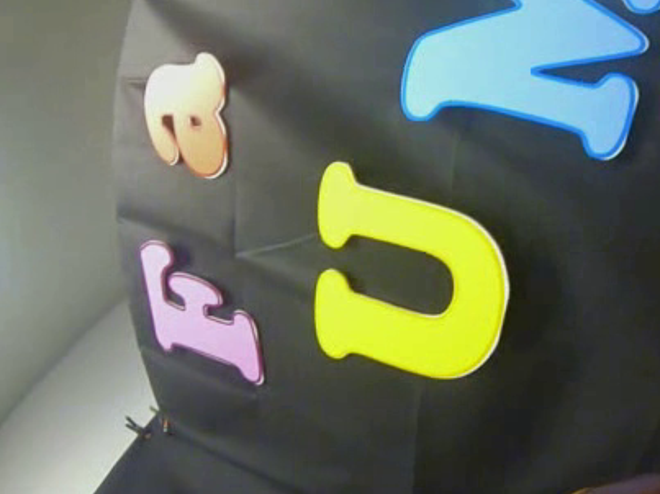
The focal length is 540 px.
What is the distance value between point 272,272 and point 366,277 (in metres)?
0.19

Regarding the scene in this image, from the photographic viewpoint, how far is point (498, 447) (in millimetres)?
773

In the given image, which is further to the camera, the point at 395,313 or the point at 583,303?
the point at 395,313

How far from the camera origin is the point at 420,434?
853mm

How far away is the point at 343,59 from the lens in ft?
2.43

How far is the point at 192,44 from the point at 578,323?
88.7cm

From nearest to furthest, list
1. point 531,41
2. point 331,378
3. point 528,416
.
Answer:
point 531,41, point 528,416, point 331,378

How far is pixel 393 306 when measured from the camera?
813 millimetres

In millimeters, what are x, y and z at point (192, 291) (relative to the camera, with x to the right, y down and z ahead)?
(-287, 87, 1056)

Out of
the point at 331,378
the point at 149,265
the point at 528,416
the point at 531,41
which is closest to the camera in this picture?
the point at 531,41

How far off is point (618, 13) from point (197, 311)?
0.91m

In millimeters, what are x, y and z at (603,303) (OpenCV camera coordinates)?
(350, 80, 613)

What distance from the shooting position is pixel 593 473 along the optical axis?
0.69 meters

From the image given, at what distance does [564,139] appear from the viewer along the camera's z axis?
58.6 centimetres

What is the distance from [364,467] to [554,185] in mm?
694

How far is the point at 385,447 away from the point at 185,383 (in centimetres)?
50.8

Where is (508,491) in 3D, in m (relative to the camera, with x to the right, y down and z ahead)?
(0.278, 0.477, 0.786)

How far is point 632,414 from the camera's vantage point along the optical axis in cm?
63.0

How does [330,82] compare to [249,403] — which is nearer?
[330,82]

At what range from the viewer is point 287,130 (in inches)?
32.90

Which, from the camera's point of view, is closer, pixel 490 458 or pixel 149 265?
pixel 490 458

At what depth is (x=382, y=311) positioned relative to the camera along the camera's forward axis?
822mm

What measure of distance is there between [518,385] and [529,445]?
12.9cm
